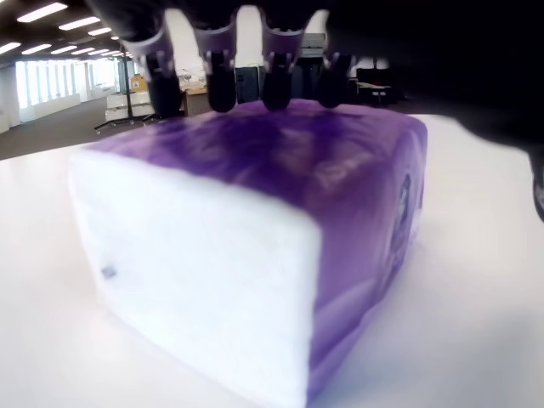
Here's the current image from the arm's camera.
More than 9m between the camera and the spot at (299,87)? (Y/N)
N.
